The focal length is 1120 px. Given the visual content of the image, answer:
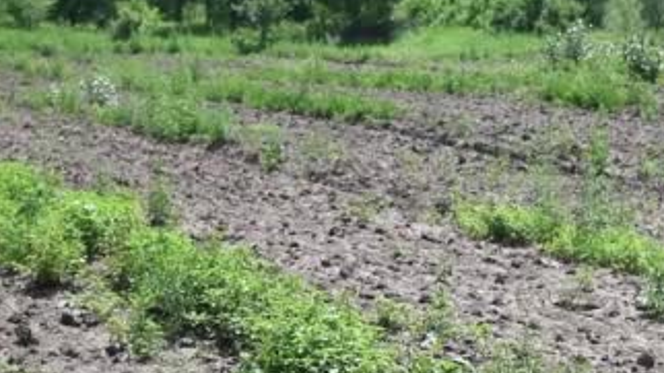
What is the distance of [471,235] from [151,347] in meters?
4.69

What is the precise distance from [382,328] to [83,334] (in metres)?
2.46

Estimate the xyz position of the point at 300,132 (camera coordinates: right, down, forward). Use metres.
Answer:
(-0.54, -0.92, 19.33)

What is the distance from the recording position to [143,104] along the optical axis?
2145 cm

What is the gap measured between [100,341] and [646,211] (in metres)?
7.11

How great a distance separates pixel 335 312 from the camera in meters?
8.31

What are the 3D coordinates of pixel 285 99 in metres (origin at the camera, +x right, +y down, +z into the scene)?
(-0.91, -1.72, 22.46)

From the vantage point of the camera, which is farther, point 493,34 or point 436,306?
point 493,34

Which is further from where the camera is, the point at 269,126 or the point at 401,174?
the point at 269,126

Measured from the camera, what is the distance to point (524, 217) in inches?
479

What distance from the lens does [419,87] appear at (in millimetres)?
25595

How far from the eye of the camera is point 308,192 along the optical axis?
14.6 meters

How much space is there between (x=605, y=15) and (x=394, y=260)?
155ft

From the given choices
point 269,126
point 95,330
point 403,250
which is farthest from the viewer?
point 269,126

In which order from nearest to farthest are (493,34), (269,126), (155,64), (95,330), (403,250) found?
(95,330)
(403,250)
(269,126)
(155,64)
(493,34)

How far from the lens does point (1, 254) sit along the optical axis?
11078 mm

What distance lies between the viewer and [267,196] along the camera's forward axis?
14381mm

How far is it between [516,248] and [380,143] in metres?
6.77

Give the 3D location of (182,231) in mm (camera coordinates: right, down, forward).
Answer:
(-1591, 488, 12124)

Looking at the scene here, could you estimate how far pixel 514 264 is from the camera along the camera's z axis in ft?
35.7

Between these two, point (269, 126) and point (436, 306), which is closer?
point (436, 306)

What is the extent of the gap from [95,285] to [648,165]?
27.4ft

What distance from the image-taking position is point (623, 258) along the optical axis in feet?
35.2
